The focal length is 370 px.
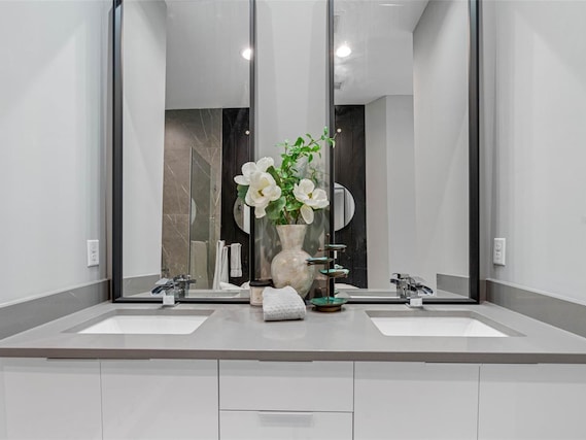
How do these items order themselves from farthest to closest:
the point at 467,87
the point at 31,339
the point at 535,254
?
the point at 467,87
the point at 535,254
the point at 31,339

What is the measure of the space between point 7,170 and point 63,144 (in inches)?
10.6

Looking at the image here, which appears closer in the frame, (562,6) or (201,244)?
(562,6)

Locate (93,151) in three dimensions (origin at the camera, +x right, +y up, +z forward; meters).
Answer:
(-0.79, 0.27, 1.44)

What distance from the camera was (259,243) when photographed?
1.54m

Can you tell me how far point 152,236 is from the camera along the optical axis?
1.53 meters

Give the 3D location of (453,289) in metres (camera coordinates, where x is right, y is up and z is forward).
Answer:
(0.64, -0.28, 1.48)

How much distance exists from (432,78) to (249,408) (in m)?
1.36

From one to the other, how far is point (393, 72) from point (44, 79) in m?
1.24

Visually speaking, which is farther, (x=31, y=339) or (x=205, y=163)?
(x=205, y=163)

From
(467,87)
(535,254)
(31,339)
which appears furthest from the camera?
(467,87)

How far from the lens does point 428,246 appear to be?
148 cm

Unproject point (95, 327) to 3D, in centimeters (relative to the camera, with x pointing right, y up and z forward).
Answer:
(-68, -37, 126)

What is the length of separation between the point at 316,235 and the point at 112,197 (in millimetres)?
862

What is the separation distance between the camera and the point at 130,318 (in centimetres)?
138

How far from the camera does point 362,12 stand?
151 centimetres

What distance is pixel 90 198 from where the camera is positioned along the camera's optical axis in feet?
4.63

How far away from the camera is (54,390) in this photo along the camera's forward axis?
0.94m

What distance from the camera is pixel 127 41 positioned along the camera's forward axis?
1.54m

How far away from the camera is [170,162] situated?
1530mm

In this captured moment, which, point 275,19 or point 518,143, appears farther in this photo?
point 275,19

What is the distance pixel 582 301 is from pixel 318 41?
1.29 metres

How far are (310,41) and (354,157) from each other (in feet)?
1.72
